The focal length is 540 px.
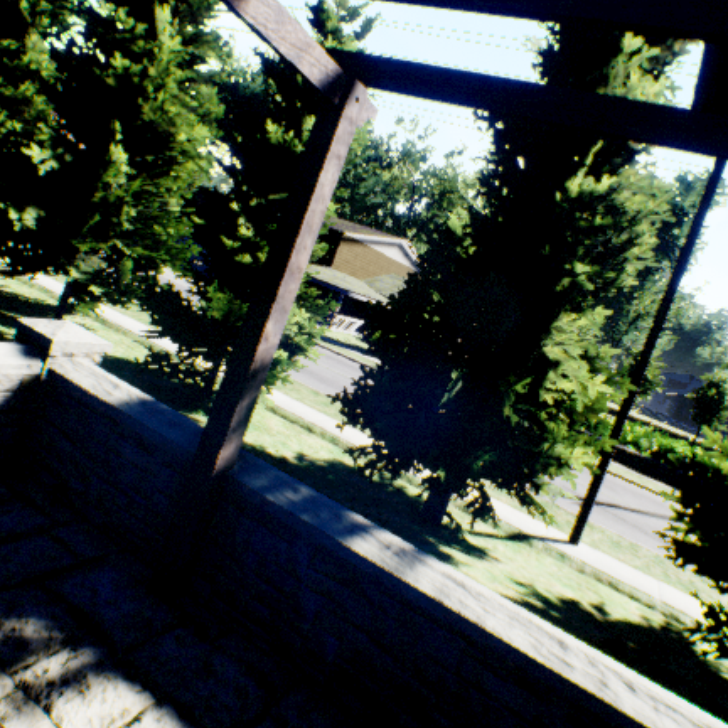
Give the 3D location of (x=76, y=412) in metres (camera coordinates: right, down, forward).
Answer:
(-1.87, 0.30, 3.80)

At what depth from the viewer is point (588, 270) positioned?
7.95 m

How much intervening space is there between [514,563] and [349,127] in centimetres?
828

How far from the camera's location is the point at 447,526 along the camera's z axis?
32.1 feet

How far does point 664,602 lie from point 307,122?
1127cm

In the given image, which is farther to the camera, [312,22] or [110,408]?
[312,22]

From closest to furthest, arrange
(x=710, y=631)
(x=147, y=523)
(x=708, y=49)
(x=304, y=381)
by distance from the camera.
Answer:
(x=708, y=49) → (x=147, y=523) → (x=710, y=631) → (x=304, y=381)

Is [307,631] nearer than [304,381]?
Yes

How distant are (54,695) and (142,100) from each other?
12859mm

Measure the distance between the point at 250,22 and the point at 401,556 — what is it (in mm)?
2528

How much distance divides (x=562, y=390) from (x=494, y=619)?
6.76 metres

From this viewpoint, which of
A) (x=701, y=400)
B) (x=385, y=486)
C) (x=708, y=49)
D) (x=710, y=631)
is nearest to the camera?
(x=708, y=49)

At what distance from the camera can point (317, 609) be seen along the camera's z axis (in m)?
2.90

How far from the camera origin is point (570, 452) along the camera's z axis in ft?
27.8

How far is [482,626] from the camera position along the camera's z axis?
248cm

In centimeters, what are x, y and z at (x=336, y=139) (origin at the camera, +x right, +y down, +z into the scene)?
(-14, -120, 283)

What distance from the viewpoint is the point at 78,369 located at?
12.8 ft

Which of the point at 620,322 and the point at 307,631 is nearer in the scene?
the point at 307,631

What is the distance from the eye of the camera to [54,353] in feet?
12.8

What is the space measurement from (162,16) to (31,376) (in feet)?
38.9

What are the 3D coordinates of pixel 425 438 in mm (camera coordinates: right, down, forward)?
(1029, 1181, 8657)

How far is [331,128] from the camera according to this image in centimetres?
282

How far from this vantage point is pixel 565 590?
879cm
